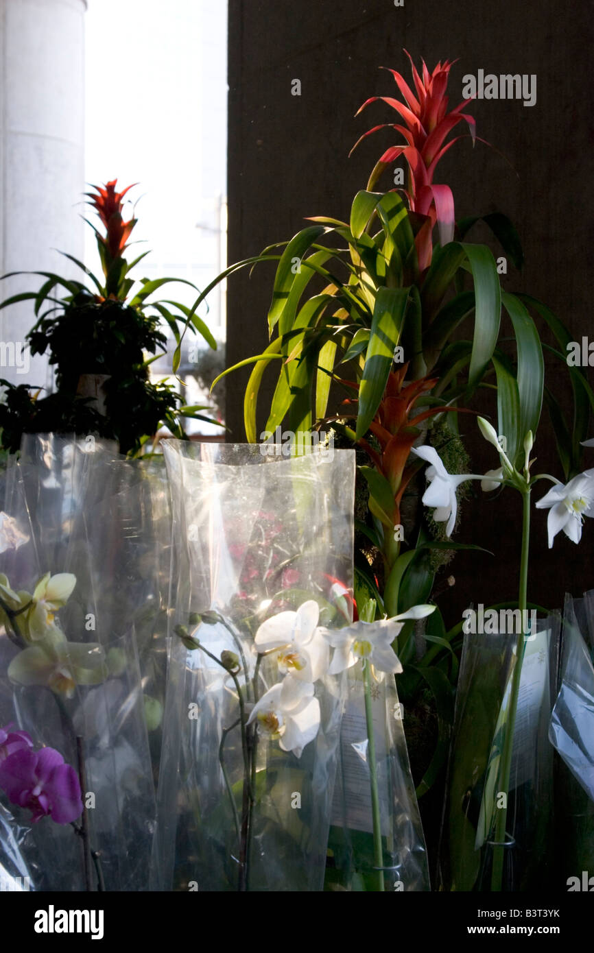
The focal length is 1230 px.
(1) What is the distance between the green stem at 514,701 and the green bromeliad leaf at 381,351, measured point to point?
Solution: about 14.1 inches
(2) What is the distance between the cellophane wrapper at 248,581 and the red bromeliad flower at 423,149, measured point to point?
Solution: about 22.6 inches
(3) What is the distance between the point at 568,569 and the point at 253,633, measured point to point?
Solution: about 27.1 inches
(4) What is the distance between the point at 134,774 and the point at 518,27, measured point to point?
Solution: about 44.3 inches
(5) In this picture, how far from the camera is the cellophane wrapper at 248,581?
Solution: about 42.6 inches
(6) I'd like the distance from the camera to the green stem at 514,701.
Solution: about 43.5 inches
(7) How much distance separates the camera from the green bromeliad leaf at 381,351?
Solution: about 47.3 inches
(8) Along the optical axis, what's the offset from the point at 253,633 to the red bromeliad flower at 423,149?
Solution: about 11.9 inches
